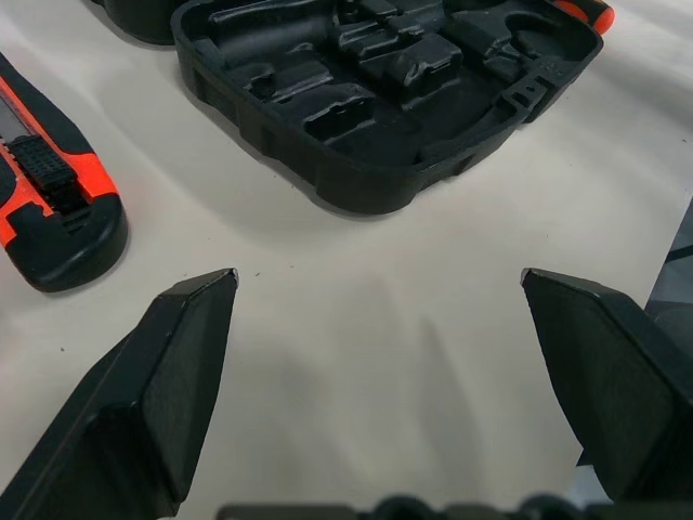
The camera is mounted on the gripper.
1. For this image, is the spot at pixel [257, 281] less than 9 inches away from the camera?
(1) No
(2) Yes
2
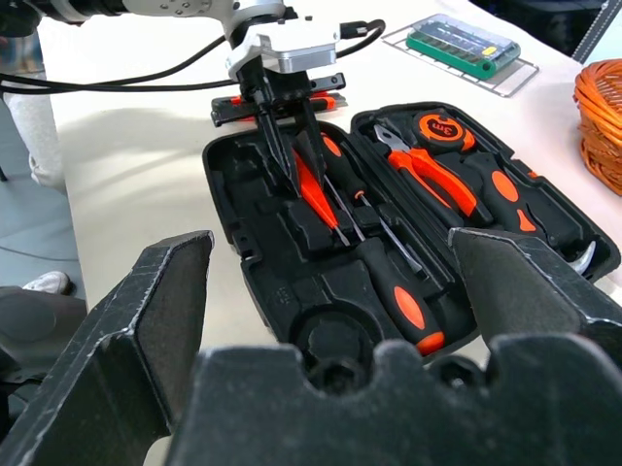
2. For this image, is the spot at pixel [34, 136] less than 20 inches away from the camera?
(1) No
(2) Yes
1
